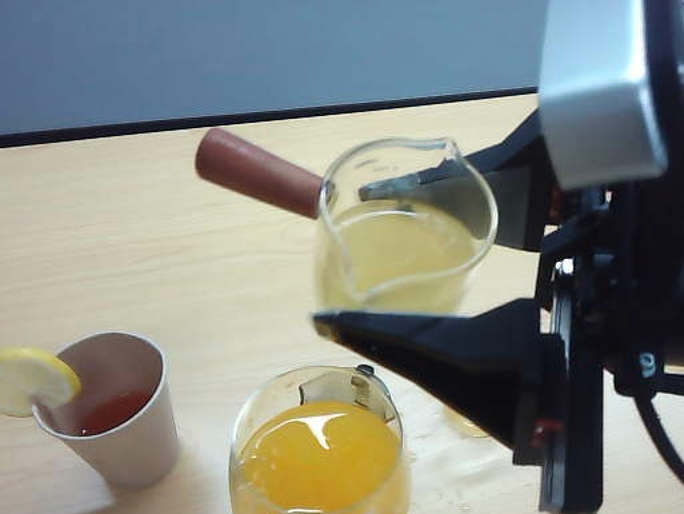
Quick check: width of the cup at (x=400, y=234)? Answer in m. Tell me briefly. The cup at (x=400, y=234) measures 0.059 metres across.
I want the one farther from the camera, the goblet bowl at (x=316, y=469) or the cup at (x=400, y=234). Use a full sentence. Comparing how far the goblet bowl at (x=316, y=469) and the cup at (x=400, y=234) are from the camera, the farther is the goblet bowl.
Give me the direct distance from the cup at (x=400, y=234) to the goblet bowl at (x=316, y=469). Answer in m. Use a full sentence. The segment joining the cup at (x=400, y=234) and the goblet bowl at (x=316, y=469) has a length of 0.099 metres.
